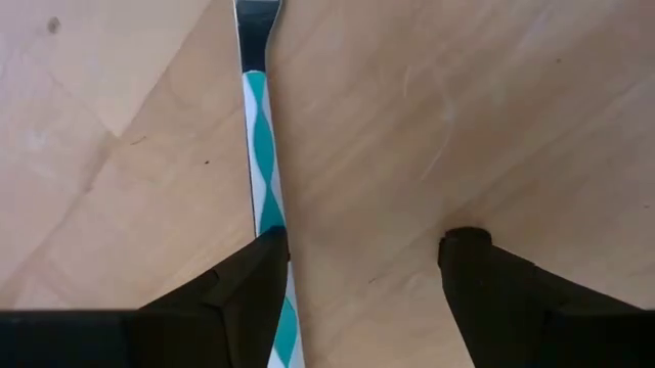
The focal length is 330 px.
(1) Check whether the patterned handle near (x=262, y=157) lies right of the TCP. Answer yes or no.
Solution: no
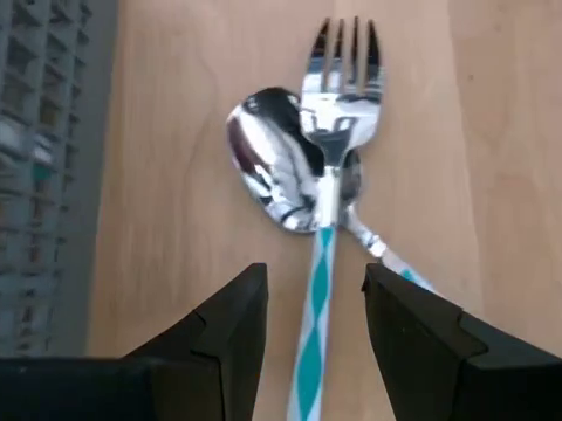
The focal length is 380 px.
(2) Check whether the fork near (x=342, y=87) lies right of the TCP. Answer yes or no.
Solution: yes
